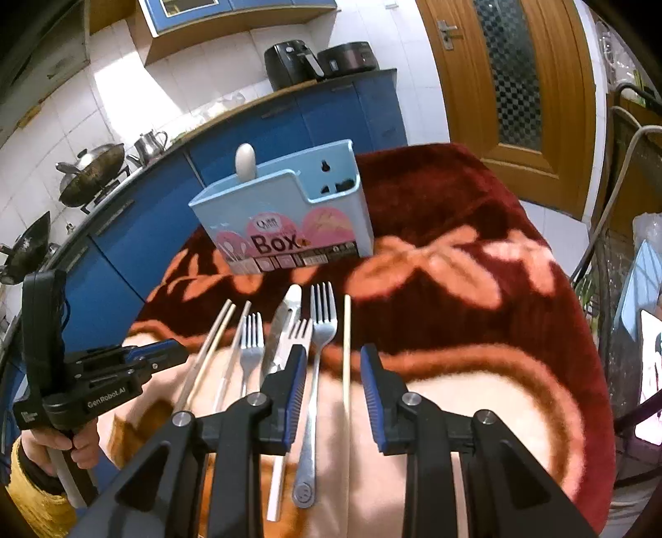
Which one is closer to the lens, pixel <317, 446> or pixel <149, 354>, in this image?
Pixel <317, 446>

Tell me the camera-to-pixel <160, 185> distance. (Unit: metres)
About 0.57 m

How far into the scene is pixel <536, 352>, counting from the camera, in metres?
About 0.13 m

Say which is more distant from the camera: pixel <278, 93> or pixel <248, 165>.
Pixel <278, 93>

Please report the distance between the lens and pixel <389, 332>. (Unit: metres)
About 0.19 m

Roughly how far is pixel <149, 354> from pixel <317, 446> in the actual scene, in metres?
About 0.16 m

